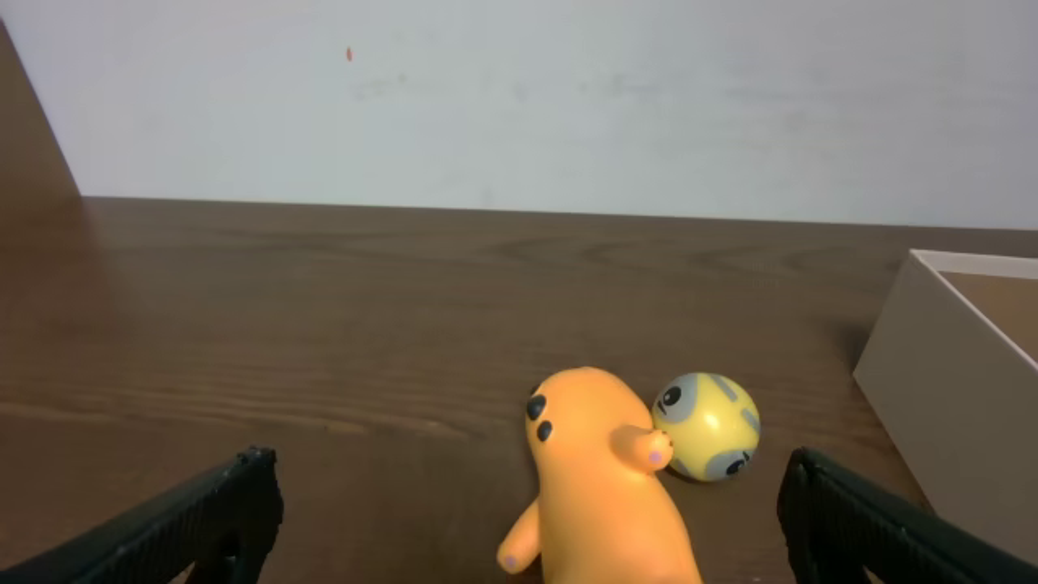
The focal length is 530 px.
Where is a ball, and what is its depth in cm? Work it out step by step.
Pixel: (704, 407)
Edges: (688, 374), (729, 475)
Span in pixels = √((729 − 688)² + (475 − 374)²) = 109 px
Physical span ≈ 5.5 cm
Depth = focal length × physical span / span in pixels = 530 × 5.5 / 109 = 26.7 cm
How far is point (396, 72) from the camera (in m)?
0.54
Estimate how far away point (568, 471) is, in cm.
23.2
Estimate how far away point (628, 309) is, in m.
0.45
